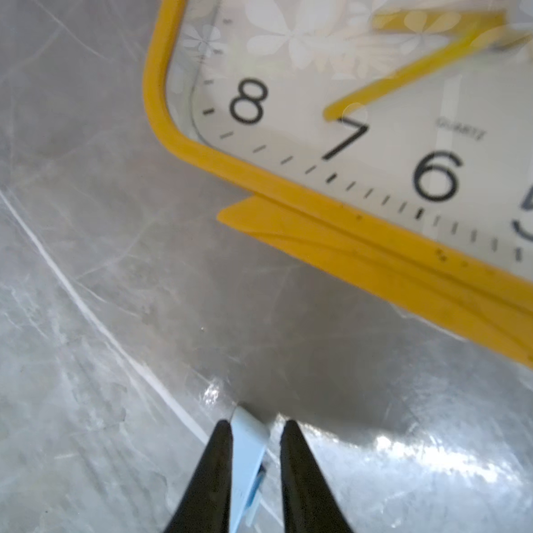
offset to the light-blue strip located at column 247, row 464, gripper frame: left by 0.1 in / down by 1.1 in / forward by 0.4 in
